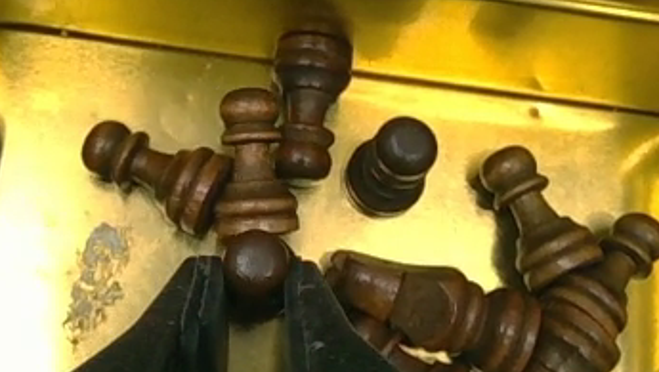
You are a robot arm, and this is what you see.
<question>Tell me how far into the scene the spot at pixel (318, 42) sits, measured from the camera. Measure in meters.</question>
<answer>0.16</answer>
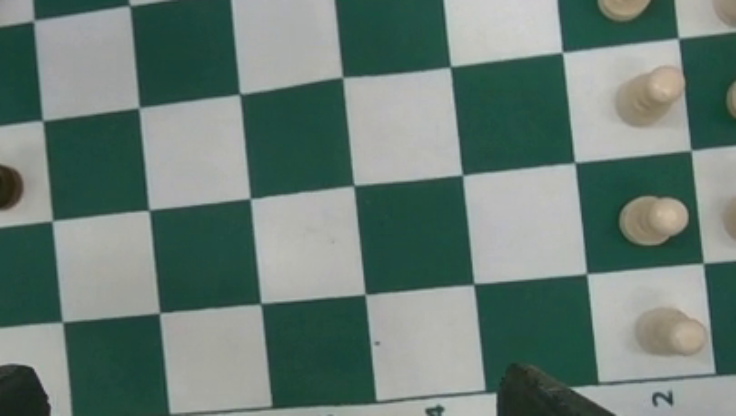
<question>Tell me how far into the scene the spot at pixel (228, 162) sits, measured from the camera. Measure in meters.</question>
<answer>0.28</answer>
